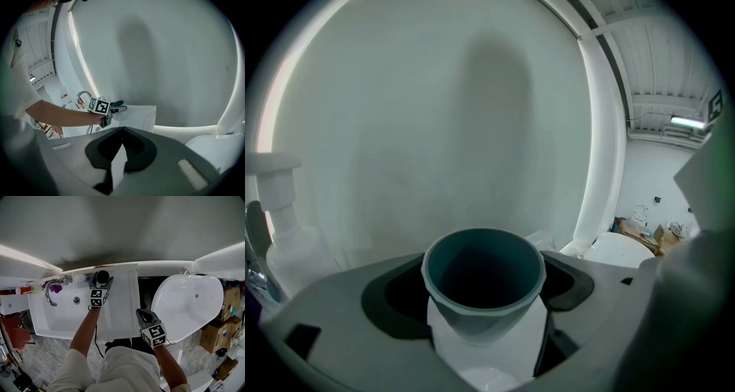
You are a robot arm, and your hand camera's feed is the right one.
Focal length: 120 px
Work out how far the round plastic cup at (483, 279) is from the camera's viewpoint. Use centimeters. About 10.2 centimeters
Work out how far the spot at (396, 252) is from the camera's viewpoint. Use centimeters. About 23.2 centimeters
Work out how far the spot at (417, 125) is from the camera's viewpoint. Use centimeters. About 19.9 centimeters
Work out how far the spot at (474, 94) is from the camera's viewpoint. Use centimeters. About 23.2 centimeters
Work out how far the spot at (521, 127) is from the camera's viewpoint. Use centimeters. About 32.0 centimeters
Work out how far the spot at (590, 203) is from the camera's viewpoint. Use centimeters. About 71.5 centimeters
